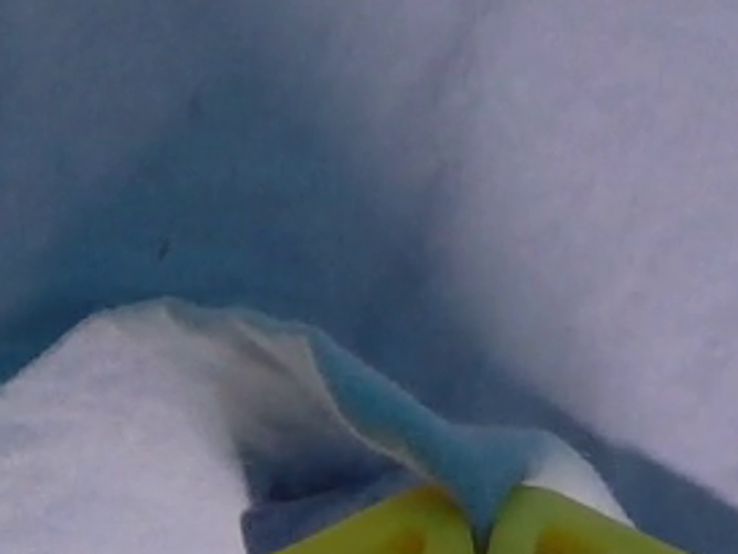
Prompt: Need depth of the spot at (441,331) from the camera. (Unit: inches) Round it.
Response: 11 inches

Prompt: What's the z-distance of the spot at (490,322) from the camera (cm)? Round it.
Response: 28 centimetres

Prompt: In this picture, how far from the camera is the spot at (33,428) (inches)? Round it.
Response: 9 inches

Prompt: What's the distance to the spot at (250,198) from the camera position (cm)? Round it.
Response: 26 centimetres

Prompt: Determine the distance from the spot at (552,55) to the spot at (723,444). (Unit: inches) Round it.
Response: 5 inches

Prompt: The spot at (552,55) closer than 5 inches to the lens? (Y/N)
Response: N

